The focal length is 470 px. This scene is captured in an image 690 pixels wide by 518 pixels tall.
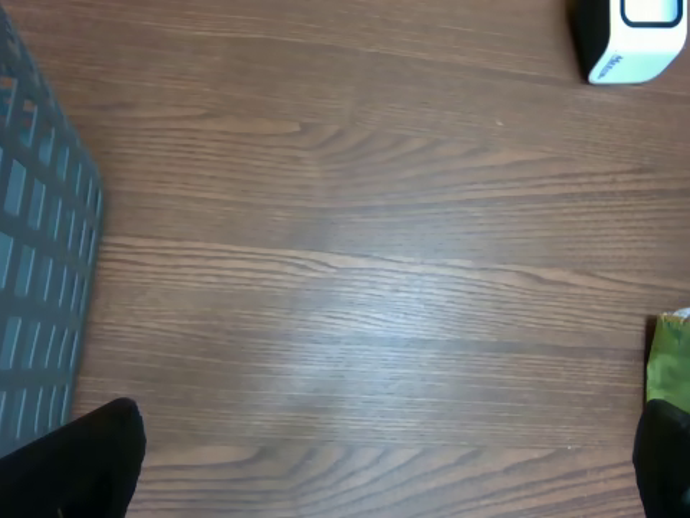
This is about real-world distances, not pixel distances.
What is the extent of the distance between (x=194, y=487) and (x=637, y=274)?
0.441 meters

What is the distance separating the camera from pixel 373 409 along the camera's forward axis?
0.387 m

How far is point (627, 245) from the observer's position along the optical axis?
447 mm

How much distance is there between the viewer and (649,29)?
43.0 centimetres

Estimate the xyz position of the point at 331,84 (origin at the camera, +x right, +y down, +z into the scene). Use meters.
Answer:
(-0.012, -0.168, 0.451)

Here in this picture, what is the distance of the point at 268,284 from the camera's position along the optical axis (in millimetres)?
402

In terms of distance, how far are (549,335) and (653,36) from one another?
0.310 m

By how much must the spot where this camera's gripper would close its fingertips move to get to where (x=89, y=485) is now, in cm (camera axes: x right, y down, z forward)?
(-5.1, 0.6, -1.0)

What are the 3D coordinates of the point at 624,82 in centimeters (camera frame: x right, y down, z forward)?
(30.4, -19.2, 48.3)

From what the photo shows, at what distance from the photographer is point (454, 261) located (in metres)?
0.423

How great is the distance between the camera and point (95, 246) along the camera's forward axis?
0.384 m

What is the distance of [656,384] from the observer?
1.350ft

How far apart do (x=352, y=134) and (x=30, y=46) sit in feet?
0.953

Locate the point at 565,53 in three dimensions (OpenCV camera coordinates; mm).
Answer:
(242, -224, 491)

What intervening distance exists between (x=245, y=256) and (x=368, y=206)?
0.386 feet

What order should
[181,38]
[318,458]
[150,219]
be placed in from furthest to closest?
[181,38], [150,219], [318,458]

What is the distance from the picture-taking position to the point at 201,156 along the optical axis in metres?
0.421

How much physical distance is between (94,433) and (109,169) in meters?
0.376

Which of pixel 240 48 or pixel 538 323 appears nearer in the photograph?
pixel 538 323

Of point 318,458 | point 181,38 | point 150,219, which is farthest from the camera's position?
point 181,38

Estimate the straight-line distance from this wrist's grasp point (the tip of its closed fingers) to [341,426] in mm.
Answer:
305

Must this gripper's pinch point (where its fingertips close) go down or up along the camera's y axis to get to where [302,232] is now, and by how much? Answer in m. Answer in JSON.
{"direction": "up", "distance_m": 0.057}

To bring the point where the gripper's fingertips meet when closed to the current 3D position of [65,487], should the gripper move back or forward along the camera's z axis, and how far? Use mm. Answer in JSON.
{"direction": "back", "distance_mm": 17}

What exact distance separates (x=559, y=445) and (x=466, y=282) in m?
0.164

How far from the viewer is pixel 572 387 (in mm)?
408

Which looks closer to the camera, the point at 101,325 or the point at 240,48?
the point at 101,325

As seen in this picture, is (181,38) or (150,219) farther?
(181,38)
